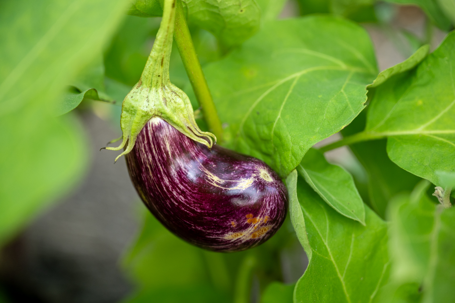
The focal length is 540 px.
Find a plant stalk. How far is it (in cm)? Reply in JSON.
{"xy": [353, 140], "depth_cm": 41.6}
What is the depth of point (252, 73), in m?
0.407
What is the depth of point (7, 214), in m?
0.249
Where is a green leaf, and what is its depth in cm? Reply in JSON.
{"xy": [292, 87], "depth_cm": 39.0}
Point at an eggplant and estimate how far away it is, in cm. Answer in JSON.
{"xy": [206, 189], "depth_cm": 33.5}
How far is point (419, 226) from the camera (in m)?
0.287
